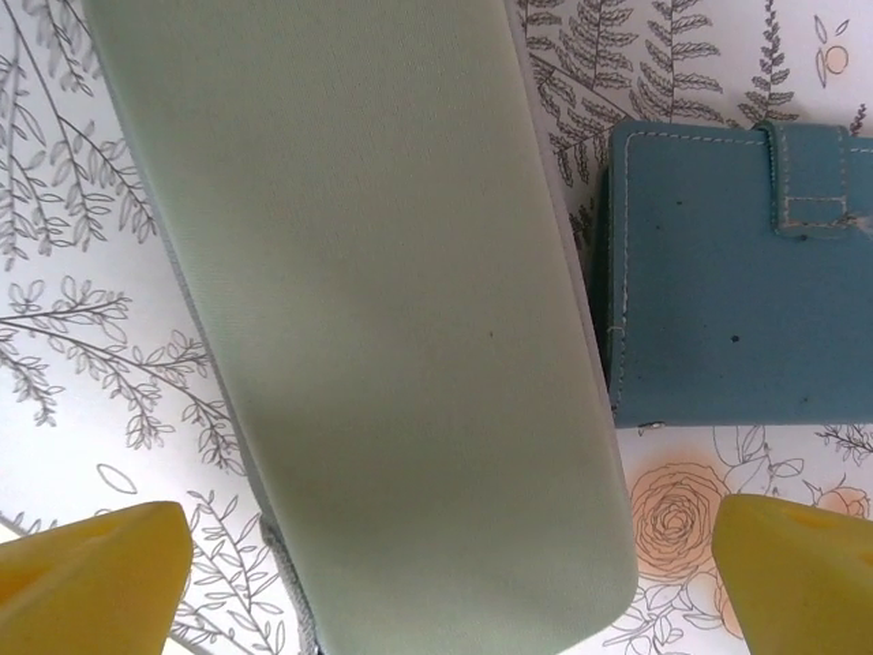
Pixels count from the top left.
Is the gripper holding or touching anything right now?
No, its yellow fingers are open and don't appear to be holding anything.
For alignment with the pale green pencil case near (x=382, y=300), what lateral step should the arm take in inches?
It comes to 0.5 inches to the left.
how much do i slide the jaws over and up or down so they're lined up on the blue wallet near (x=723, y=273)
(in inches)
Shift it 2.7 inches to the right and 1.1 inches up.
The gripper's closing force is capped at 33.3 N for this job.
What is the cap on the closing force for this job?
The closing force is capped at 33.3 N.
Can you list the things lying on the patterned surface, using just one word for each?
Case, wallet
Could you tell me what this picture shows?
A long pale green case and a teal-blue wallet with a strap lie on a white surface printed with leaves and flowers, with two yellow gripper fingertips at the lower edges.
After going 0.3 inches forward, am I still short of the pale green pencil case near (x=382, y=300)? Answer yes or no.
Yes
